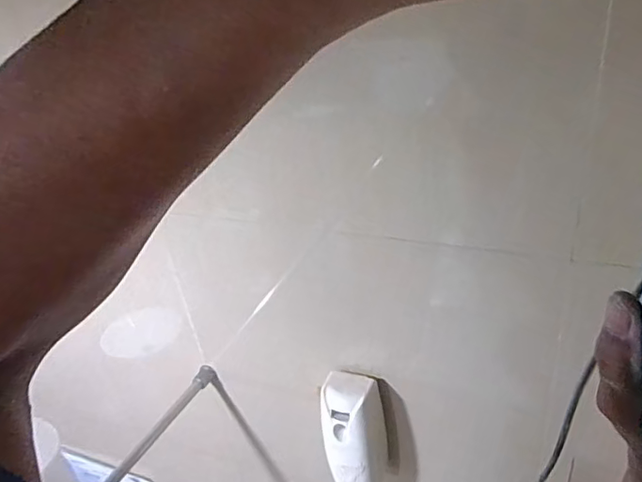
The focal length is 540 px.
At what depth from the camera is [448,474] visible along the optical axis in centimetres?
97.5

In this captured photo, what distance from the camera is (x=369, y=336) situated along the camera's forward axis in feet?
3.383

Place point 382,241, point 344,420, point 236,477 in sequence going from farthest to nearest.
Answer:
point 236,477 > point 382,241 > point 344,420

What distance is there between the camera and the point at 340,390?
0.809 m

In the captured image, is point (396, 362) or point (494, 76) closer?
point (494, 76)

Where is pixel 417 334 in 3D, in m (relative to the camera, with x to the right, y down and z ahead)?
(0.183, 0.175, 0.999)

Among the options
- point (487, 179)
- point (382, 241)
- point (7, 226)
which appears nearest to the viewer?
point (7, 226)

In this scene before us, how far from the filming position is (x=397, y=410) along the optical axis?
84.8cm

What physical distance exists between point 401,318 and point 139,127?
2.888 ft

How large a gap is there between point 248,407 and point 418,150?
0.588 metres

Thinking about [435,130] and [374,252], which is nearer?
[435,130]

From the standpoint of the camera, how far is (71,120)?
0.174 metres

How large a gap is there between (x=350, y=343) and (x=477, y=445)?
30.0cm

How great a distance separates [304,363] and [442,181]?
0.434 metres

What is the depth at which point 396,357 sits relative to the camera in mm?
1016

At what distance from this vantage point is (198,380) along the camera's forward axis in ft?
3.208

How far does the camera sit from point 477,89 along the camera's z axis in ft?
2.828

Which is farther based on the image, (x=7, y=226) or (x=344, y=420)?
(x=344, y=420)

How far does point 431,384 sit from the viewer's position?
98.6 cm

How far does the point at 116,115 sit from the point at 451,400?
2.995 ft

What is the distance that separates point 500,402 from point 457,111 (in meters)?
0.499

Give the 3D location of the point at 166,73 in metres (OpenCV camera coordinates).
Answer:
(-0.045, -0.049, 0.169)

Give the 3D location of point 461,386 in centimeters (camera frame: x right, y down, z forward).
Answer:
(25.4, 26.4, 95.3)
